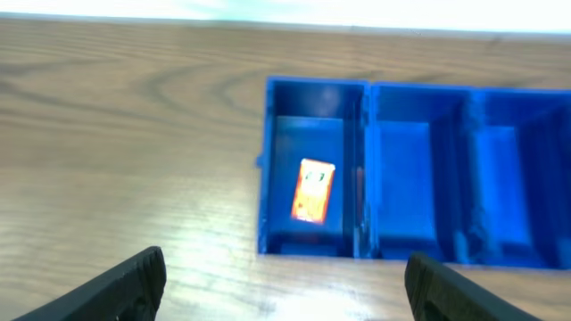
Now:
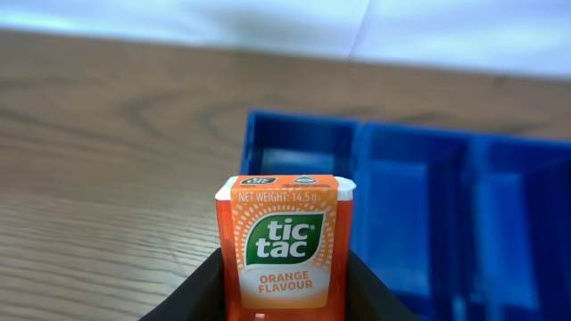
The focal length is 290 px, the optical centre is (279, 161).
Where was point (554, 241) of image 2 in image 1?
[547, 182]
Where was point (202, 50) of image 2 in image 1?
[212, 28]
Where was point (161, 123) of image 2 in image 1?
[180, 99]
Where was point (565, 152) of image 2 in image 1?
[557, 100]
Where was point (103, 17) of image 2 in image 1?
[118, 0]
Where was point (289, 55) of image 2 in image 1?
[295, 28]
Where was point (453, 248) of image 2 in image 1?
[457, 193]
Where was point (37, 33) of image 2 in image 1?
[53, 20]
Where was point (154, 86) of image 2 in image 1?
[170, 65]
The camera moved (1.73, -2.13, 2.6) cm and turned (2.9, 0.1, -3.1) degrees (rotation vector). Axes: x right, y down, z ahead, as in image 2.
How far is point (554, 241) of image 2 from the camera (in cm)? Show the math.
Match in image 1: (547, 182)
Lens distortion: small
Without the rotation = (547, 182) rotated by (-2.9, -0.1, 3.1) degrees = (546, 211)
Parallax in y = 211 - 241 = -30 px
Pixels from centre = 211 - 161 = 50 px
Depth = (focal length * move down - pixels from centre * move ahead) / parallax = (290 * (-2.13) - 50 * 2.6) / (-30) = (-617.7 - 130) / (-30) = -747.7 / (-30) = 24.9 cm
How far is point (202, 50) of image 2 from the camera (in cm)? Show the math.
Match in image 1: (212, 28)
Lens distortion: small
Without the rotation = (212, 28) rotated by (-2.9, -0.1, 3.1) degrees = (220, 42)
Parallax in x = 220 - 202 = 18 px
Pixels from centre = 220 - 279 = -59 px
Depth = (focal length * move right - pixels from centre * move ahead) / parallax = (290 * 1.73 - (-59) * 2.6) / 18 = (501.7 - (-153.4)) / 18 = 655.1 / 18 = 36.4 cm
